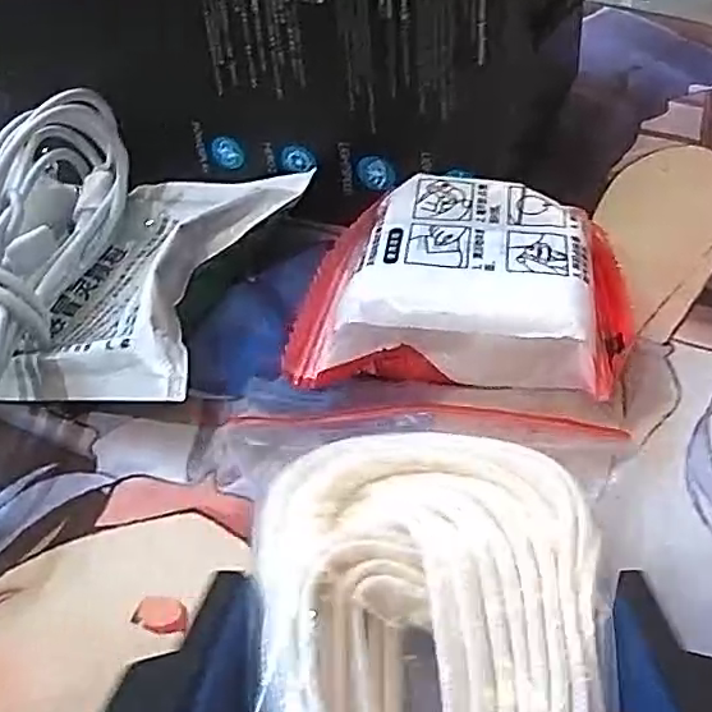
* **object width the red-edged packet near (469, 283):** 6.6 centimeters
